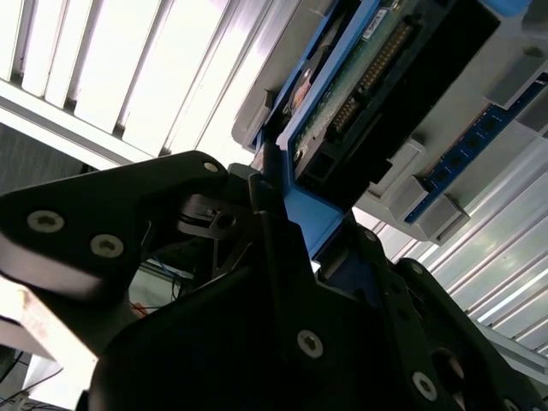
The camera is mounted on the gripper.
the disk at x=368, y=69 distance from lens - 10.2 cm
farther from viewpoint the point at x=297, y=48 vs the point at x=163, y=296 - the point at x=163, y=296
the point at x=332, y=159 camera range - 11.5 cm
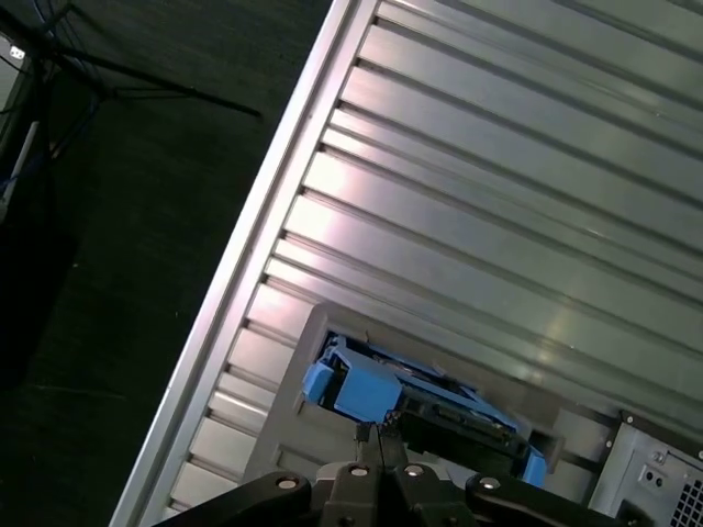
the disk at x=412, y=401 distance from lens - 20.2 cm
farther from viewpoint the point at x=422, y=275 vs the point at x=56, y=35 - the point at x=56, y=35
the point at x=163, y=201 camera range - 112.3 cm
